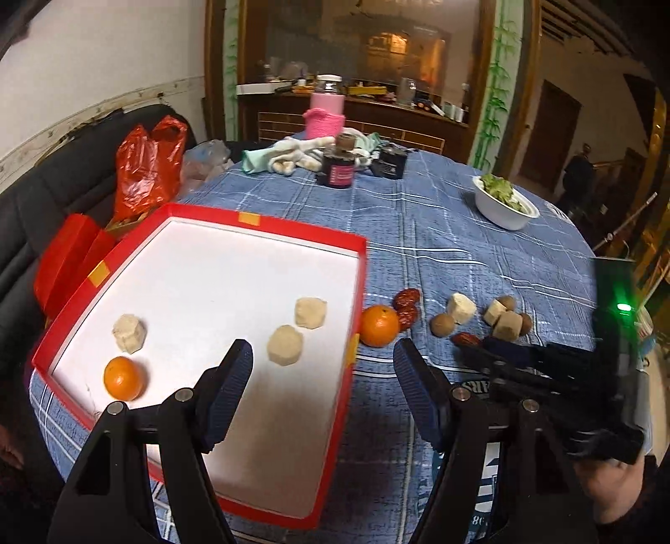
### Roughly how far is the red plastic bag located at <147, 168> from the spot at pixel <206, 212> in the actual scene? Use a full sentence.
A string stretched from the red plastic bag located at <147, 168> to the spot at pixel <206, 212> would measure 62.0 cm.

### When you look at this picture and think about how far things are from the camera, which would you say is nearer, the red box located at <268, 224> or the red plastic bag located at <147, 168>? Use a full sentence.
Of the red box located at <268, 224> and the red plastic bag located at <147, 168>, the lower depth value goes to the red box.

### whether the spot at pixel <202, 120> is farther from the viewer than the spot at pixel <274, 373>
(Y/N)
Y

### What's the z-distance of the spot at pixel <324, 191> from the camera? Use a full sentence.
From the viewpoint of this photo, the spot at pixel <324, 191> is 40.2 cm away.

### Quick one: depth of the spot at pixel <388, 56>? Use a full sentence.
The spot at pixel <388, 56> appears at a camera distance of 94.0 cm.

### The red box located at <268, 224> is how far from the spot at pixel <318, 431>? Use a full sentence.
Measured in 3D, the distance from the spot at pixel <318, 431> to the red box located at <268, 224> is 21.6 cm.

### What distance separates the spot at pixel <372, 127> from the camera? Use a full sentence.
From the viewpoint of this photo, the spot at pixel <372, 127> is 106.6 cm away.

